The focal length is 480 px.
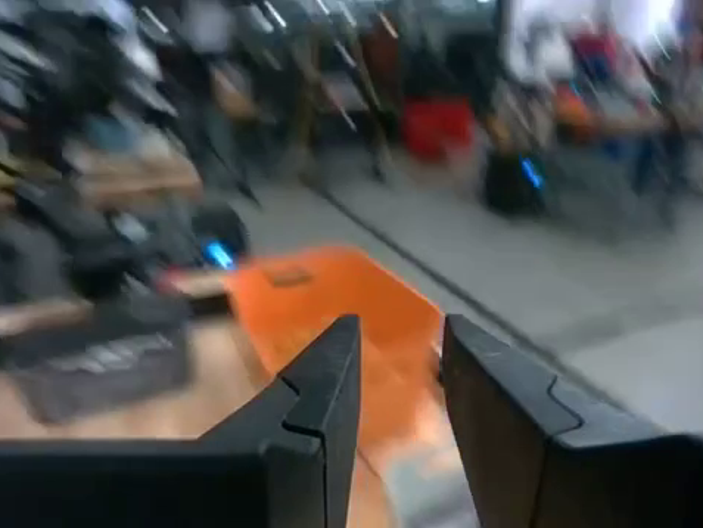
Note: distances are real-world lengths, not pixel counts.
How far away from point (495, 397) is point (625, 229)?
387.9cm

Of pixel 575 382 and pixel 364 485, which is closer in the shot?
pixel 364 485

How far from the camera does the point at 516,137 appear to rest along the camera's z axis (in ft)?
11.462

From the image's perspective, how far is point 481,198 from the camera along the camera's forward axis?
411.9 cm

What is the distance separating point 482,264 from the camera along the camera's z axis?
295.7 cm

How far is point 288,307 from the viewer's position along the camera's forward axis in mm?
688

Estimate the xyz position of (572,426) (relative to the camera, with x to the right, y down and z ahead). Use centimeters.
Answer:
(2.8, 2.1, 6.0)

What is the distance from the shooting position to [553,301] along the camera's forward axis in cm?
251.6

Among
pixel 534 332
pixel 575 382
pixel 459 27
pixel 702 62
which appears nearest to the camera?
pixel 575 382

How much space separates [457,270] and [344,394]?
9.499ft

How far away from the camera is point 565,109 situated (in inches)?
99.59

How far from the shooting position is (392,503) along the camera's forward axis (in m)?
0.424

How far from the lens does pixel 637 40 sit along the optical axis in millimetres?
3033

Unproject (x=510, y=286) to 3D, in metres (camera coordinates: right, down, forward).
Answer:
(0.900, 0.128, 2.675)

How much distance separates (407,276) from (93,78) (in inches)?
94.37

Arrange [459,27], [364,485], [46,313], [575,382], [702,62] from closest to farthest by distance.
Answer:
[364,485] → [46,313] → [575,382] → [702,62] → [459,27]

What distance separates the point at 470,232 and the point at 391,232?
58.1cm

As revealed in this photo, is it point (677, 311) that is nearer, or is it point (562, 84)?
point (677, 311)

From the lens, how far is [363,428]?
0.487m

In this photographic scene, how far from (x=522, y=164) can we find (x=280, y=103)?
74.38 inches

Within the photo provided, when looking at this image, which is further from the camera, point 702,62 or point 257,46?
point 257,46

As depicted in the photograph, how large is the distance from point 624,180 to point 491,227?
3.051ft

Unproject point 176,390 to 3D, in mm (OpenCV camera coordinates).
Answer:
(-209, 151, 578)
